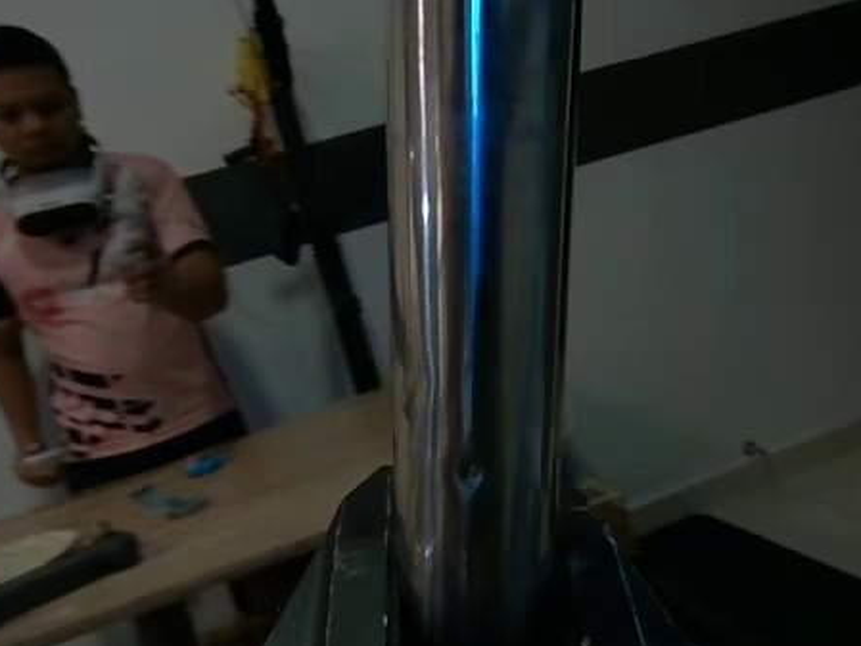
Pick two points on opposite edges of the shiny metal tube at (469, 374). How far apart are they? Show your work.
Real span ≈ 1.6 cm
Edges: (393, 373), (560, 377)
Apparent span = √((560 - 393)² + (377 - 373)²) = 167 px
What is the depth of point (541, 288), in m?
0.069
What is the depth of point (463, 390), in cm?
6.9
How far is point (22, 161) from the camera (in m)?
1.188
